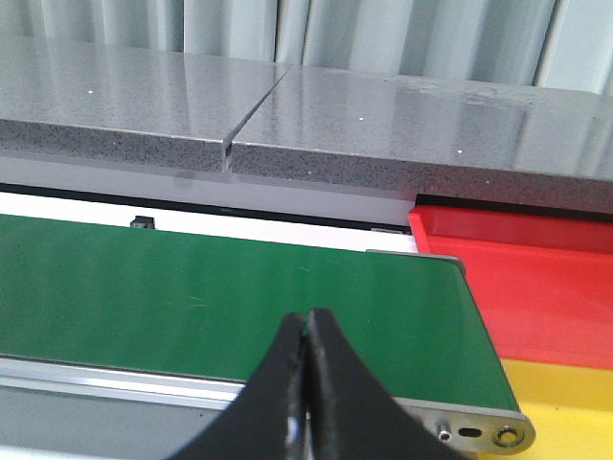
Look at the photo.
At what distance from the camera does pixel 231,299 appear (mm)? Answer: 303 mm
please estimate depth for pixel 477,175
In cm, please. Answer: 50 cm
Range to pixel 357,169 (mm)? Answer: 509 mm
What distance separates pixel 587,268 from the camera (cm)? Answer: 50 cm
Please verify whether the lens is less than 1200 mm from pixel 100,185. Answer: yes
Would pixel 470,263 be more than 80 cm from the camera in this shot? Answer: no
